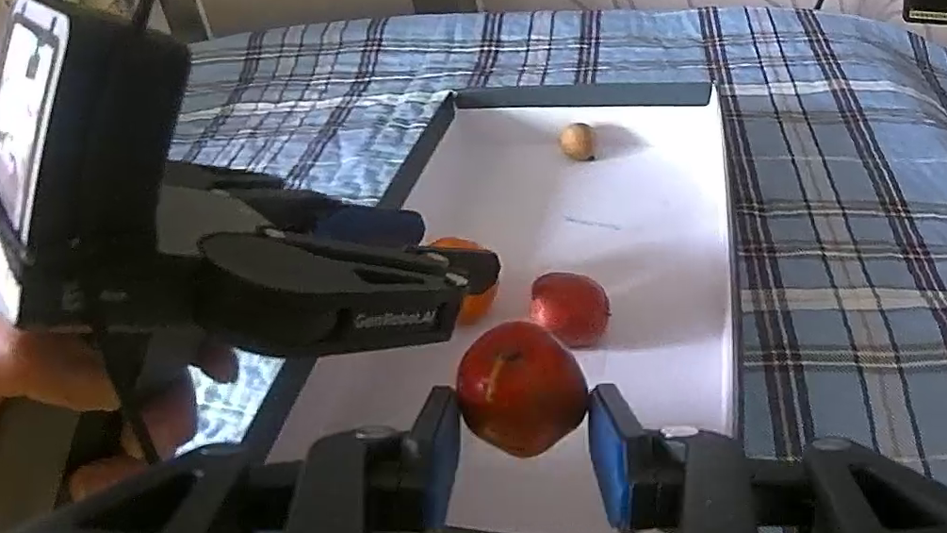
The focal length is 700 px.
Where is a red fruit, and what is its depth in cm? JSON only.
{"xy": [520, 386], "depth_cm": 13.3}
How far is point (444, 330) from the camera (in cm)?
21.6
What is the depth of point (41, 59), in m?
0.13
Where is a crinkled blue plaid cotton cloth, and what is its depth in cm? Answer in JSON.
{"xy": [919, 318], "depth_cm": 28.3}
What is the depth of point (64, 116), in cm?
13.1
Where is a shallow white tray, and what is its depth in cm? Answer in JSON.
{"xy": [641, 220], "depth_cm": 37.3}
